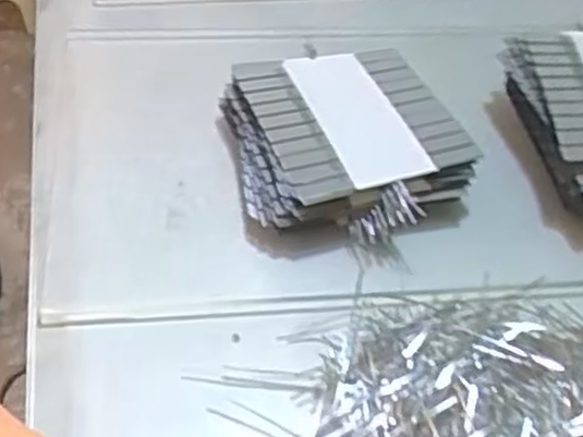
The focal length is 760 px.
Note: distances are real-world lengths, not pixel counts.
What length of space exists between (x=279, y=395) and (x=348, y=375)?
24mm

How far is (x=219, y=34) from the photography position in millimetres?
374

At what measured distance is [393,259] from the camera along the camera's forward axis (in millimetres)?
296

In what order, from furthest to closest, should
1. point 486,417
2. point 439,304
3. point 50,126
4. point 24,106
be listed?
point 24,106
point 50,126
point 439,304
point 486,417

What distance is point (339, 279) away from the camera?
286 millimetres

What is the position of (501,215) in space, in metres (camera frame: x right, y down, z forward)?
(0.087, -0.001, 0.319)

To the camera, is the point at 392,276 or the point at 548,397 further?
the point at 392,276

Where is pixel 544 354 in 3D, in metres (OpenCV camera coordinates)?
(0.089, 0.048, 0.269)

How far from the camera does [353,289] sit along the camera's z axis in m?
0.28

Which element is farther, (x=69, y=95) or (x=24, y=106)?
(x=24, y=106)

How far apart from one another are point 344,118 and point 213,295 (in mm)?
112

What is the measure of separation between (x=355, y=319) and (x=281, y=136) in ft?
0.26

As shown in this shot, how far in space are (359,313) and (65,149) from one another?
5.77 inches

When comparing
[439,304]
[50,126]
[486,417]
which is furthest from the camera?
[50,126]

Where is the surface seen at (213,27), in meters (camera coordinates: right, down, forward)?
(-0.038, -0.093, 0.375)

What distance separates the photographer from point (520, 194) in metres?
0.33

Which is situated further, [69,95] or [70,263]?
[69,95]

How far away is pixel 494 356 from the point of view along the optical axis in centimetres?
26.7

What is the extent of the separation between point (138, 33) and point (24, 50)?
131.2 cm

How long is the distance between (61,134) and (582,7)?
0.29 m

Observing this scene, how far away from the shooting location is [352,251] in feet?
0.97

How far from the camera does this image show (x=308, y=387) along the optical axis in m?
0.26

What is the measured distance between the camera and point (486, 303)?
28.3cm
